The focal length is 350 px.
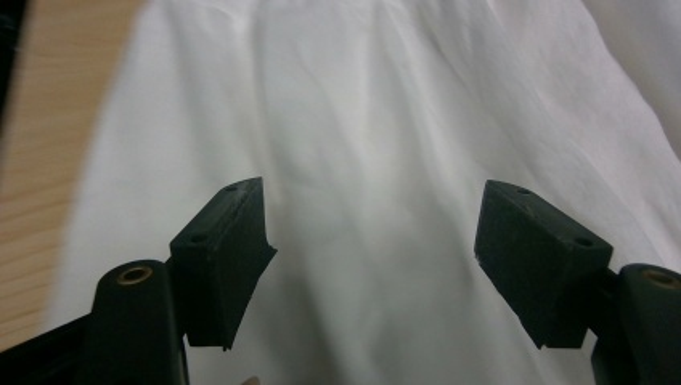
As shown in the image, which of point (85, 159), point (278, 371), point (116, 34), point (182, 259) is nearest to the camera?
point (182, 259)

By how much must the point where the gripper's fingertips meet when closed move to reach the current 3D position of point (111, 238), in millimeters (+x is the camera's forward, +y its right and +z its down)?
(39, -110, 13)

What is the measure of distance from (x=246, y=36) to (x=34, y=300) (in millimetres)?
173

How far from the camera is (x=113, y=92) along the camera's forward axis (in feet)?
0.66

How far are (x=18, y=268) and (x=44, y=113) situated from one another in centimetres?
9.7

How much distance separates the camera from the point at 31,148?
0.596 feet

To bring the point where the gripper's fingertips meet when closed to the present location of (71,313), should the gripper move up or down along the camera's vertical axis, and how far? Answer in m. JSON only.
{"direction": "down", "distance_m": 0.041}

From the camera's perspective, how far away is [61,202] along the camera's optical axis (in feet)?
0.53

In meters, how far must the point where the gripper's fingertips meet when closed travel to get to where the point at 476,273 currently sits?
0.06

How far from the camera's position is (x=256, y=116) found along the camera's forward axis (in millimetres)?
183

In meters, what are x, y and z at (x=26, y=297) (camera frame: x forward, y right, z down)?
(0.139, -0.126, 0.042)

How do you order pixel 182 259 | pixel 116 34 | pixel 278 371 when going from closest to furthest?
pixel 182 259 < pixel 278 371 < pixel 116 34

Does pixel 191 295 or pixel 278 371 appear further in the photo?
pixel 278 371

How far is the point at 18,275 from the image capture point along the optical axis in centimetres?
14.4

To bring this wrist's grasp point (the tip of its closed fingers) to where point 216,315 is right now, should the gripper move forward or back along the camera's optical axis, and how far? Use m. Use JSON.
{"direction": "back", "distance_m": 0.041}

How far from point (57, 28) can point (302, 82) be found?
190 millimetres

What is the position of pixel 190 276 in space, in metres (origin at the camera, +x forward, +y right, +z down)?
(0.070, -0.030, 0.017)

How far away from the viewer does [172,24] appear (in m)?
0.22

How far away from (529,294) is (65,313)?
0.17 meters

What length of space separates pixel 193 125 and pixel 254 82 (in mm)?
41

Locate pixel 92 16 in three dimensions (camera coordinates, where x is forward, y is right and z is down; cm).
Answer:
(24.4, -17.5, -12.4)

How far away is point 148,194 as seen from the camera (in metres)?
0.16

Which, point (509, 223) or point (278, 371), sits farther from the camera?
point (278, 371)

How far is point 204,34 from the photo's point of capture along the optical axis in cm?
21.6

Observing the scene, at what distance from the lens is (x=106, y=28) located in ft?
0.77

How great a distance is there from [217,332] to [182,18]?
0.22 metres

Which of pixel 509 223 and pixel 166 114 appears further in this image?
pixel 166 114
